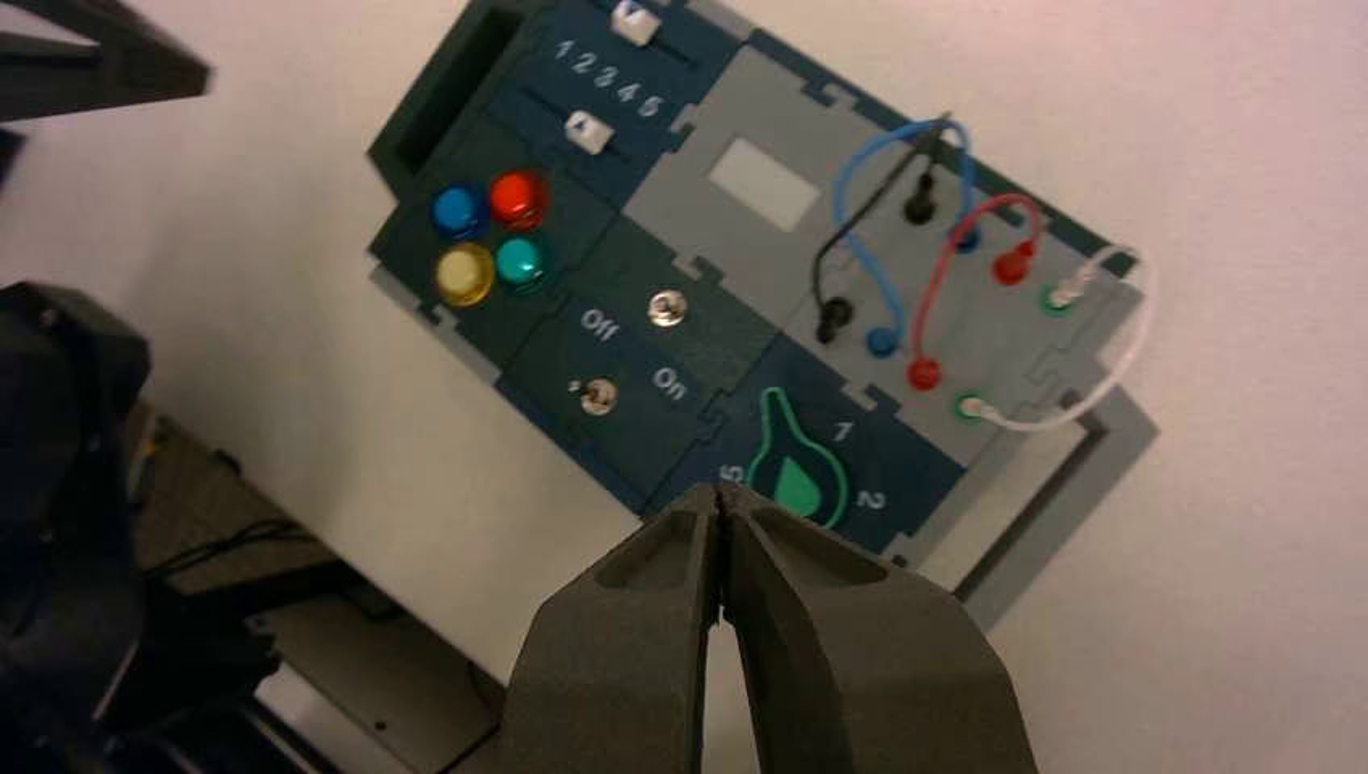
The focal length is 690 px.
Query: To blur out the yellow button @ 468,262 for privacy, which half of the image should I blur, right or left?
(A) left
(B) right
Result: (A) left
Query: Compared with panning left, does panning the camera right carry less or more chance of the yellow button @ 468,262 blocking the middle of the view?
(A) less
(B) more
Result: (A) less
